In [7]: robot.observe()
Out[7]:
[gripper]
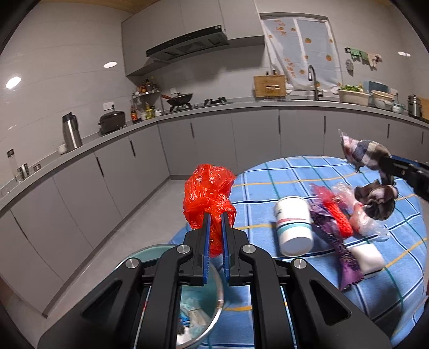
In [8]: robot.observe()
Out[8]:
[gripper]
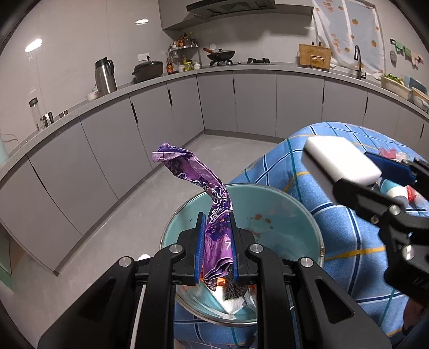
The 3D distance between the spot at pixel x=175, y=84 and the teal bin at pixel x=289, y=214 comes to 146cm.
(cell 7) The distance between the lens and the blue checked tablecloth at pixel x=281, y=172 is 48cm.
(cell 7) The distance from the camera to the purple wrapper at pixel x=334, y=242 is 21cm.
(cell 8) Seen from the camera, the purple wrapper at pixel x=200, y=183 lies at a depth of 18cm.
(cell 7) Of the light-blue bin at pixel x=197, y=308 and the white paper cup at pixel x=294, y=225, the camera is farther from the light-blue bin.
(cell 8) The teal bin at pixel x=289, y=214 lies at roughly 25cm from the camera.
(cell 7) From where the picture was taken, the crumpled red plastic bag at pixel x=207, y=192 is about 15cm away.
